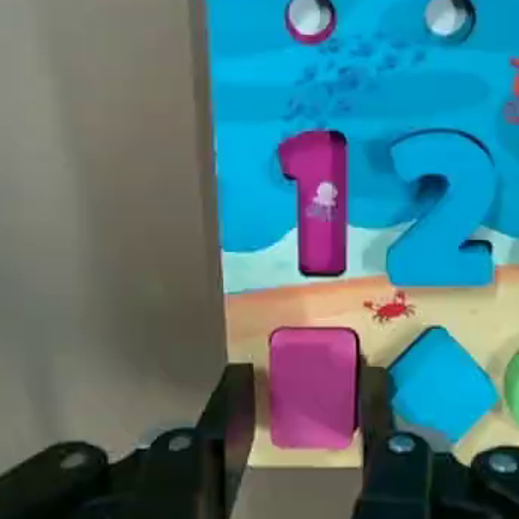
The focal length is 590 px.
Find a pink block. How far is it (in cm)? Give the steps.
Location: (313, 362)
Edge pixels: (313, 328), (313, 447)
Span in pixels = 447 - 328 = 119 px
True span: about 3.2 cm
Depth = focal length * true span / span in pixels = 590 * 3.2 / 119 = 15.9 cm
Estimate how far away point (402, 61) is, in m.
0.15
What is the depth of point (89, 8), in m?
0.15
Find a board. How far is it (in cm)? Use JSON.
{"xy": [516, 65], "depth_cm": 14.7}
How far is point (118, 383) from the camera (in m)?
0.18
